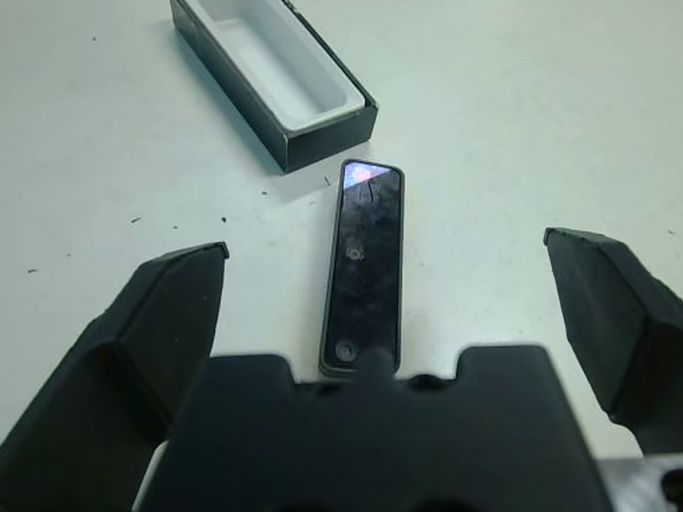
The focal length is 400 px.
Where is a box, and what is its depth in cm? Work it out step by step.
Location: (297, 95)
Endpoints: (226, 92), (312, 28)
Size in pixels = sqrt((312 - 226)^2 + (92 - 28)^2) = 107 px
Actual size ≈ 5.1 cm
Distance from the camera = focal length * actual size / size in pixels = 400 * 5.1 / 107 = 19.1 cm
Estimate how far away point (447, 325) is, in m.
0.162
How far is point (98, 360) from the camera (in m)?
0.070
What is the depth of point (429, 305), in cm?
16.5
